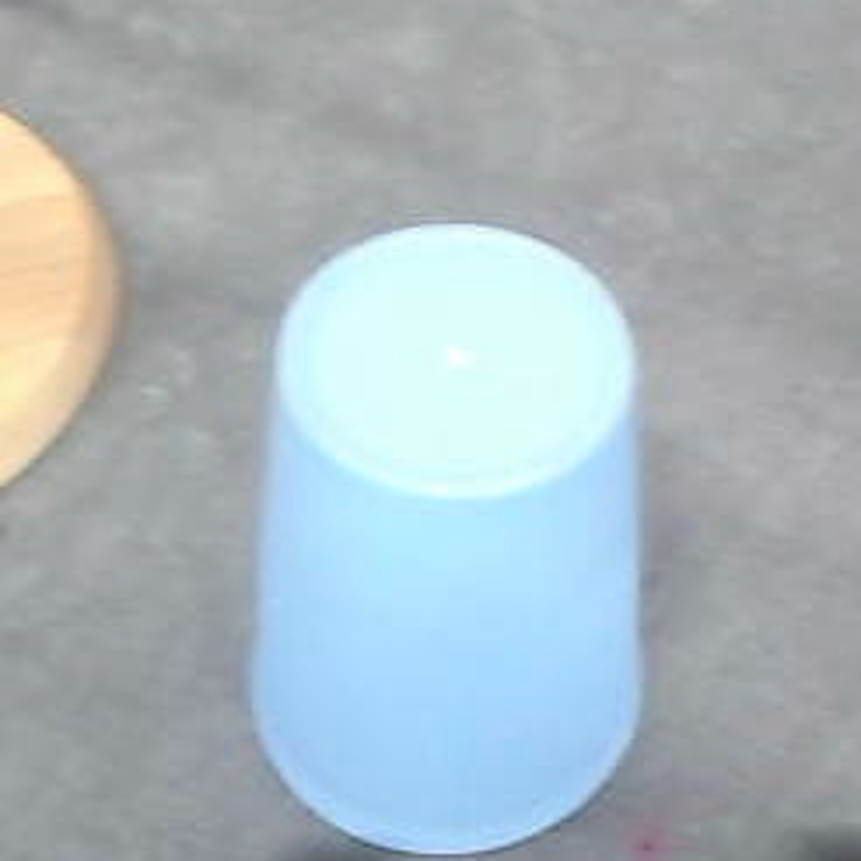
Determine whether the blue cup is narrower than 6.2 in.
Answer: yes
